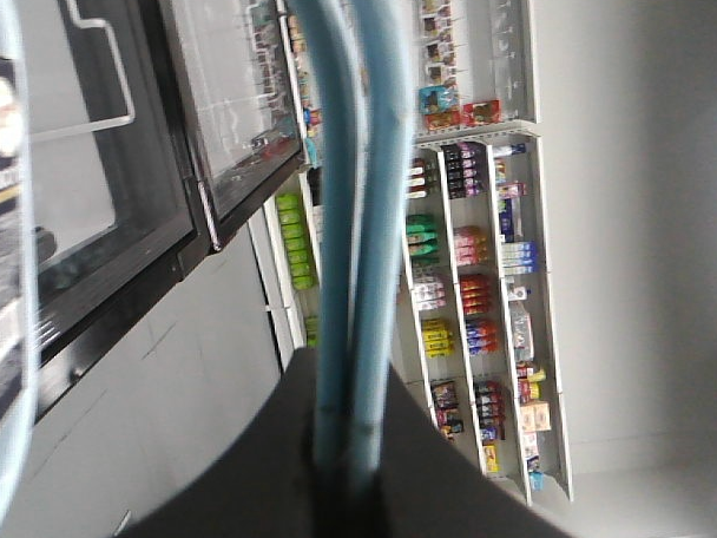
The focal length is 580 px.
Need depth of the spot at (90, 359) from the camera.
Approx. 0.518 meters.

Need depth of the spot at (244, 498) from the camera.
Approx. 0.067 meters.

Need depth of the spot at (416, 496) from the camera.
Approx. 0.069 meters.

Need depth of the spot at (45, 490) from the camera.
Approx. 1.653 meters.

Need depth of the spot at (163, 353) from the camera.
Approx. 2.454 meters.

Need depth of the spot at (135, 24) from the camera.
Approx. 0.710 meters.

